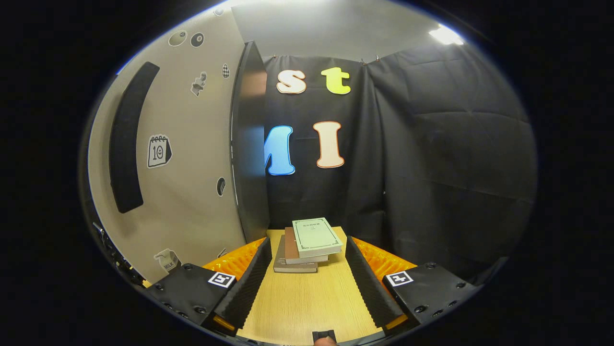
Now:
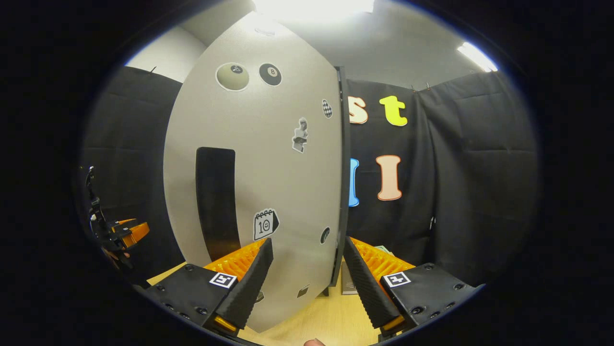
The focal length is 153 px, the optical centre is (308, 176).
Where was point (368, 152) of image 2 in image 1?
[304, 119]
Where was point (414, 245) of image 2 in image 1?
[368, 221]
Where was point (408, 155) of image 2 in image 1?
[352, 122]
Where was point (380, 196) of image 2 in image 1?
[319, 163]
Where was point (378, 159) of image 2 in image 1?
[315, 126]
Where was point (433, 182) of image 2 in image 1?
[381, 149]
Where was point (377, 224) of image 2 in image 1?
[320, 194]
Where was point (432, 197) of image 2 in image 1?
[381, 165]
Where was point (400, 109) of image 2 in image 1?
[343, 79]
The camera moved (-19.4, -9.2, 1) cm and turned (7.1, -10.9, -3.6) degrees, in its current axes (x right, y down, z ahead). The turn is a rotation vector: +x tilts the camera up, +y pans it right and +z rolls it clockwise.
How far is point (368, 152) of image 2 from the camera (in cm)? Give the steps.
Match in image 1: (304, 119)
Lens distortion: too large to triangulate
Estimated depth ≈ 83.1 cm
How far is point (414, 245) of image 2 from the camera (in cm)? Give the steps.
Match in image 1: (368, 221)
Lens distortion: too large to triangulate
Estimated depth ≈ 73.9 cm
